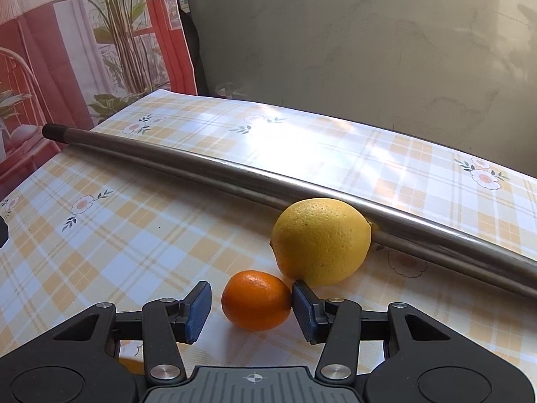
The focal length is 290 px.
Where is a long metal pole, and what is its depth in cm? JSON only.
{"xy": [410, 234], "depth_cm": 17.8}
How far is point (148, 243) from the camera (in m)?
0.236
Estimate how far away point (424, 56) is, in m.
0.905
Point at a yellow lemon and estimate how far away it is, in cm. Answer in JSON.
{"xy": [319, 239], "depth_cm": 15.6}
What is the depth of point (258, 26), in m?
1.222
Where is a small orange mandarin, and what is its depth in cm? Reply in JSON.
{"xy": [254, 299], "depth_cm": 13.8}
